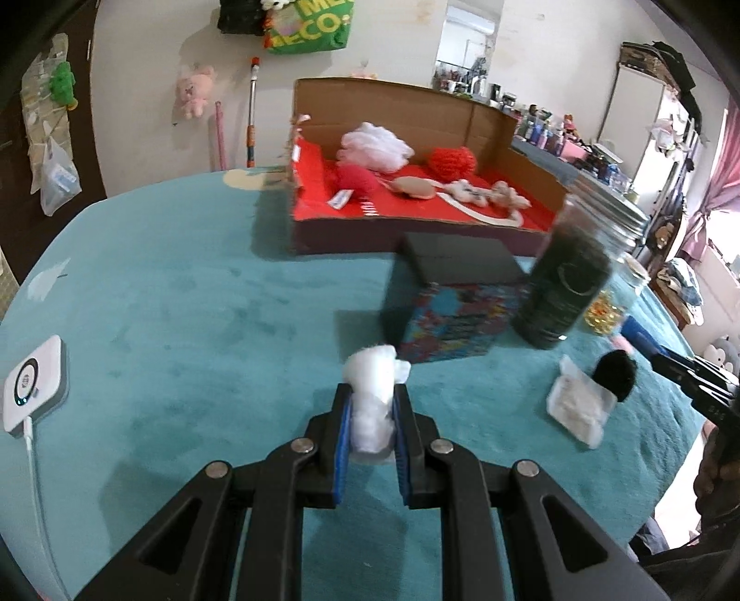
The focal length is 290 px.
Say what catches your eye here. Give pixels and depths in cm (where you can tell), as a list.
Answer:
- white pouf (377, 145): 31.3 cm
- cable (31, 450)
- black printed box (456, 298): 12.7 cm
- red floor (416, 203): 30.6 cm
- white cotton wad (373, 393): 10.9 cm

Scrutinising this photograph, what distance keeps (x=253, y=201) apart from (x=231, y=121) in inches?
44.54

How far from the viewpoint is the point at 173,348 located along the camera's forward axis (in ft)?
0.490

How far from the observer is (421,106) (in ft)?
1.119

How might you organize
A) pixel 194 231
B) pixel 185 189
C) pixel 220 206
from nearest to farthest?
1. pixel 194 231
2. pixel 220 206
3. pixel 185 189

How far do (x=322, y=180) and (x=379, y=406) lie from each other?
10.57 inches

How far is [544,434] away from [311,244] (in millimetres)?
214

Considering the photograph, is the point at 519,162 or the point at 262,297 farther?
the point at 519,162

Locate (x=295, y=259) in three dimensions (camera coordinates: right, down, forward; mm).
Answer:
(-61, -50, 220)

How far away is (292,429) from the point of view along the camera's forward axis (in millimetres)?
132

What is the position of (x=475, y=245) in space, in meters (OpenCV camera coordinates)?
(0.058, -0.041, 0.145)

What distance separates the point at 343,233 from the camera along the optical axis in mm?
208

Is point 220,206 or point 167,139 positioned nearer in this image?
point 220,206

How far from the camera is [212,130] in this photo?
0.943 meters

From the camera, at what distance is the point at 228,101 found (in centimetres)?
86.2

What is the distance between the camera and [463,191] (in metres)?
0.336

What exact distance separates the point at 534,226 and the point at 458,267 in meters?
0.304

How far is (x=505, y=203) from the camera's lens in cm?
33.8
